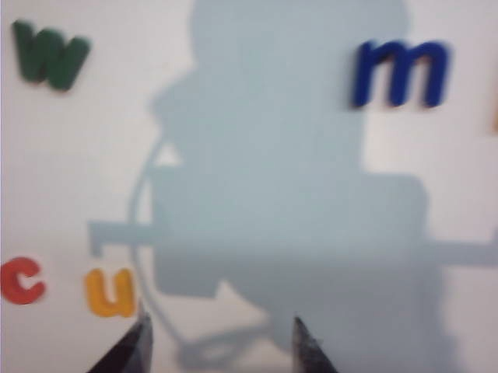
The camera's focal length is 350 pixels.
Turn the picture upside down. Is the yellow letter located at (123, 307) now to the left or right of the green zigzag letter located at (43, 57)?
a: right b: left
b
Viewing this photo on a small screen that starts at the top and scrolls down, which of the yellow letter located at (123, 307) or the green zigzag letter located at (43, 57) comes into view last?
a: the yellow letter b: the green zigzag letter
a
Which border of the image, right or left, is farther from the yellow letter located at (123, 307)?
a: right b: left
a
Were the green zigzag letter located at (43, 57) moved across to the gripper's other side, would it appear left of the gripper in the image?
a: no b: yes
a
